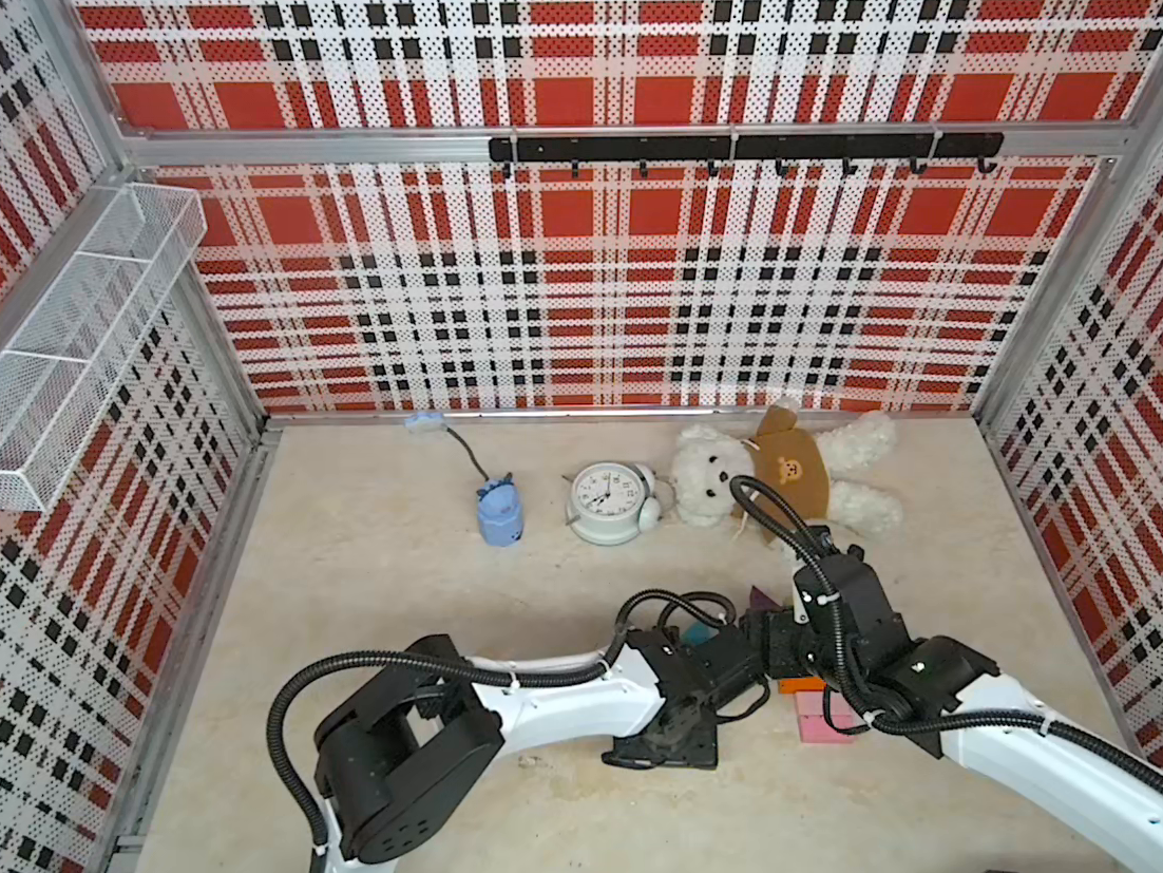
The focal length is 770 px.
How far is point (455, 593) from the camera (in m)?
1.019
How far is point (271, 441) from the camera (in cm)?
122.1
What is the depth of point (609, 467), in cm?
110.4
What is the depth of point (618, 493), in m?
1.091
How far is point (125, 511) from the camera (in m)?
0.942
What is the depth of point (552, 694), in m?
0.545
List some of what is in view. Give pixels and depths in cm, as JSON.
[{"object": "black hook rail", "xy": [917, 147], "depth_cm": 90.5}, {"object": "white alarm clock", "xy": [611, 503], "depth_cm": 107.2}, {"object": "white wire basket shelf", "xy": [14, 443], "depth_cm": 69.3}]
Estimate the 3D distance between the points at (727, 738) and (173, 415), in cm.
84.4
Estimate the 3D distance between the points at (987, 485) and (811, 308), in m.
0.374
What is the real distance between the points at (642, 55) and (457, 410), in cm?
62.6
